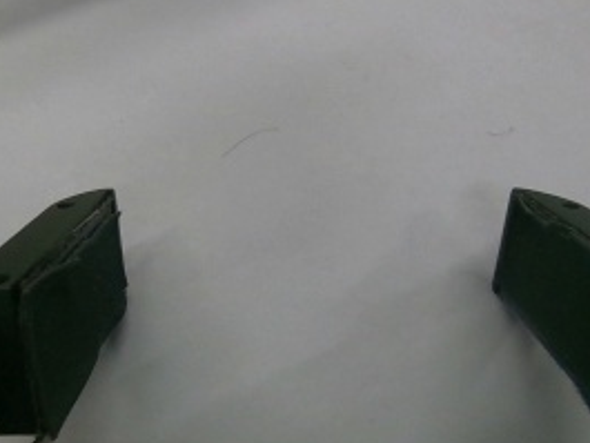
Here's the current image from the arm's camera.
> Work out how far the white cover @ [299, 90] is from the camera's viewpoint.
12.8 centimetres
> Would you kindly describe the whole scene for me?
A pale, greyish-white surface that looks like fabric fills the view, with soft shadows across it. Two dark gripper fingers reach in from the left and right edges, with nothing held between them. A couple of thin, hair-like strands lie on the surface.
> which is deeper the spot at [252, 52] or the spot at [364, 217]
The spot at [252, 52]
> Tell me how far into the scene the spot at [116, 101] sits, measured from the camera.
12.5 centimetres
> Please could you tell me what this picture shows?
It shows the two dark fingers of an open gripper above a mostly bare, whitish surface with a couple of fine strands on it.
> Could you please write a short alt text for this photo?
Two dark gripper fingers stand open over a plain, pale surface.
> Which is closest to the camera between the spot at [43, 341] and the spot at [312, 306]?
The spot at [43, 341]
